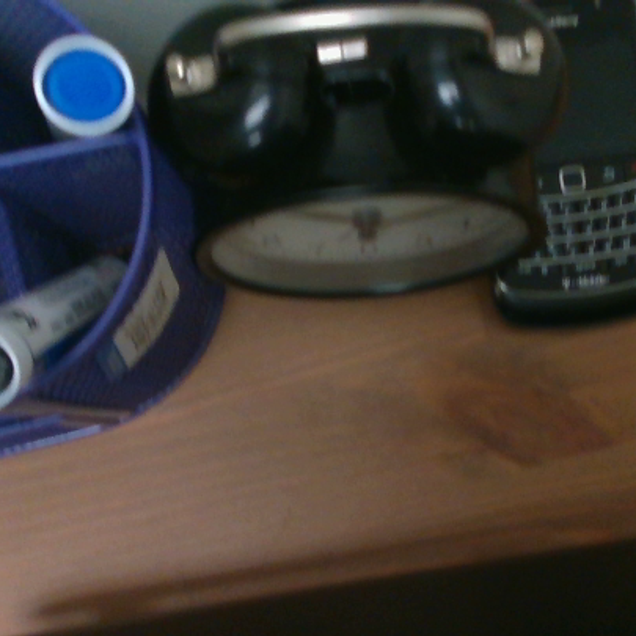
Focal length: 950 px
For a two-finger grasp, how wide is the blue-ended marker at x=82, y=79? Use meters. 0.017 m
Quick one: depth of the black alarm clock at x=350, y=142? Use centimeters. 21.2 cm
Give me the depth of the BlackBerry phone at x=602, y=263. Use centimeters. 29.7 cm
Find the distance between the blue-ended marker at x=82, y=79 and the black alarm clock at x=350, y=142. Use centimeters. 6.1 cm
